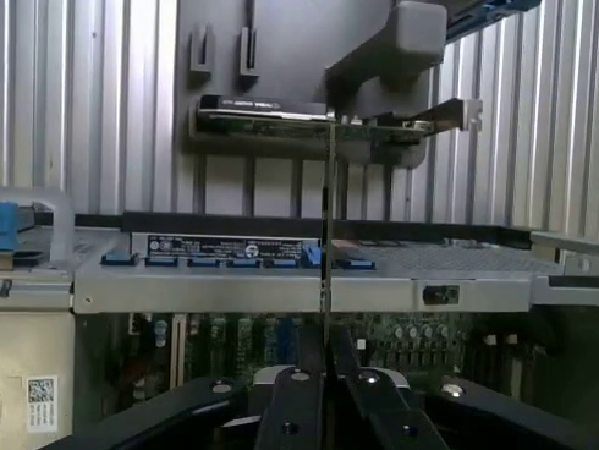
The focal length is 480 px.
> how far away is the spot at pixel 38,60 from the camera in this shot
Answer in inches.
13.5 in
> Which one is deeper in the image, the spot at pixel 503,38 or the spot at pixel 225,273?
The spot at pixel 503,38
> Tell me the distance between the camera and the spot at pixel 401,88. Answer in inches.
15.9 in
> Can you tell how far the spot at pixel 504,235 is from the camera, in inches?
16.1 in
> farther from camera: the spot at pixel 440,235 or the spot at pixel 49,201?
The spot at pixel 440,235
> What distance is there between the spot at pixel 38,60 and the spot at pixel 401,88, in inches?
11.2 in
